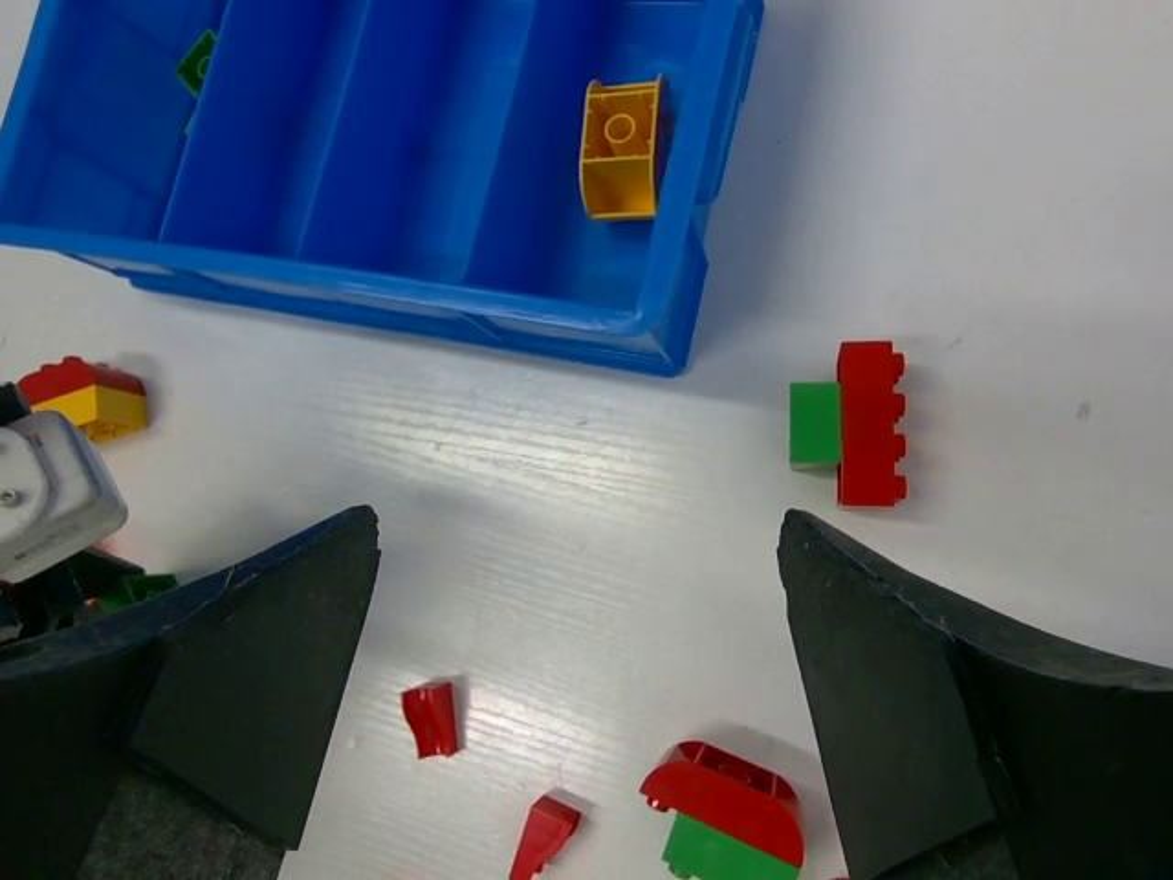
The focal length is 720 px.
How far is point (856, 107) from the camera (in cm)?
32.3
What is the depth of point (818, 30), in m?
0.33
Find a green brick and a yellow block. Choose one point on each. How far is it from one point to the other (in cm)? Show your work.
Green brick: at (816, 402), depth: about 27.8 cm
Yellow block: at (620, 118), depth: about 30.1 cm
Difference across the image: about 14.2 cm
Depth difference = 30.1 - 27.8 = 2.3 cm
Total distance = sqrt(difference across the image^2 + depth difference^2) = sqrt(14.2^2 + 2.3^2) = 14.4 cm
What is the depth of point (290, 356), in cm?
38.7
